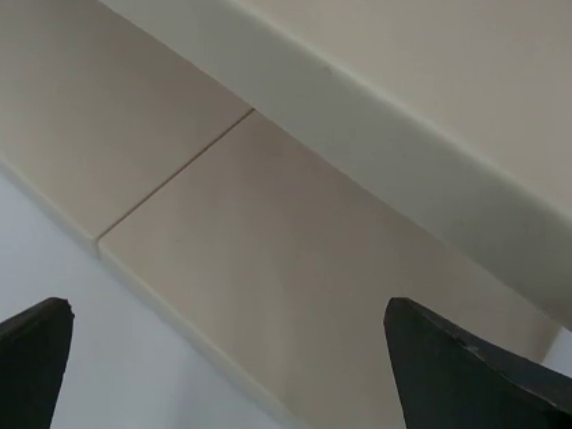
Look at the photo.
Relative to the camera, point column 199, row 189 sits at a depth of 31.8 centimetres.
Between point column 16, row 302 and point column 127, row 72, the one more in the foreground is point column 16, row 302.
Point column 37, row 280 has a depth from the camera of 29.6 centimetres.
